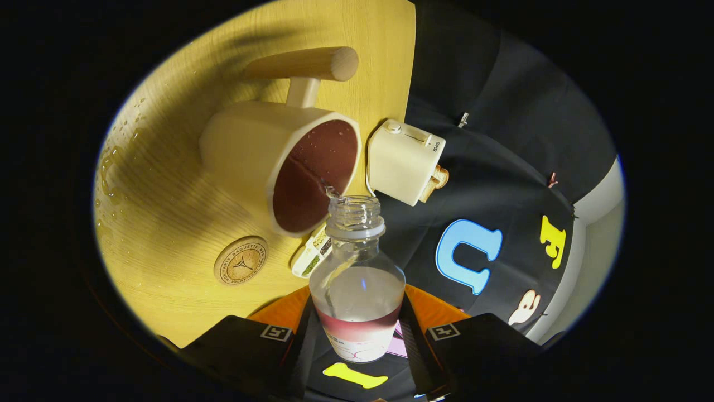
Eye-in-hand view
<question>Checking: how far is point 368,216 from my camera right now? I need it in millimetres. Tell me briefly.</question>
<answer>Close to 93mm.</answer>
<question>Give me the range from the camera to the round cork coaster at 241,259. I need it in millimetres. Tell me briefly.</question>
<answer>I'd say 184mm.</answer>
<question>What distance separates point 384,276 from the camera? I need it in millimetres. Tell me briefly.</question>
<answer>Roughly 97mm from the viewpoint.</answer>
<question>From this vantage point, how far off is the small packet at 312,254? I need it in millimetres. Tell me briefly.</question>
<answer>It's roughly 347mm from the lens.</answer>
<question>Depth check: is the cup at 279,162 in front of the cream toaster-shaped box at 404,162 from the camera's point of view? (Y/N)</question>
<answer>Y</answer>
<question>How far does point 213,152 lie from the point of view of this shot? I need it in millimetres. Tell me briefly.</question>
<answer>It's 67mm away.</answer>
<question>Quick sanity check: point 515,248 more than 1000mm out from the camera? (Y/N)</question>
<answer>N</answer>
